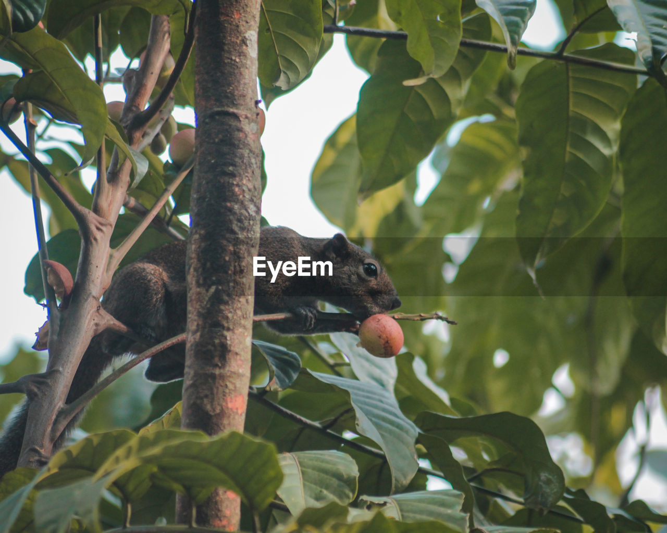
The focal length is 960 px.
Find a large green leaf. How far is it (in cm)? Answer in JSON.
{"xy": [568, 148], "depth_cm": 66.2}
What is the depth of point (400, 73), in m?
0.647
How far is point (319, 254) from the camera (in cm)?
78.2
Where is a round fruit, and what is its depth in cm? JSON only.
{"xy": [381, 335], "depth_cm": 52.9}
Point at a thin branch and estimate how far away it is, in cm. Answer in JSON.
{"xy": [376, 451], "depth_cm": 57.7}
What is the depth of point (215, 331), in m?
0.421
